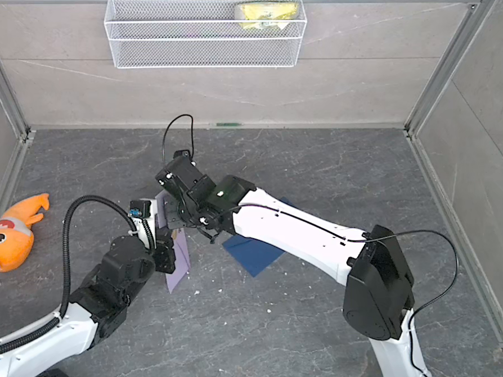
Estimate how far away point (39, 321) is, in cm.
55.2
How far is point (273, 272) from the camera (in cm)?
94.0
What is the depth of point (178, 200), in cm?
68.6
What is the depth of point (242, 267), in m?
0.947
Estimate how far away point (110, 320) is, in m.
0.629
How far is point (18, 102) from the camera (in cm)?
120.7
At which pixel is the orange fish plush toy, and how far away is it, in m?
(4, 245), 0.883 m
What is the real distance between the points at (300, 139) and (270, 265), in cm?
42.8
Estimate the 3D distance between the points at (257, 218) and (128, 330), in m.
0.453
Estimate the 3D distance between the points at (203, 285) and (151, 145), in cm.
45.5
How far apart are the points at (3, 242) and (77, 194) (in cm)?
24.5
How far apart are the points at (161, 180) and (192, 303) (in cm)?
35.5
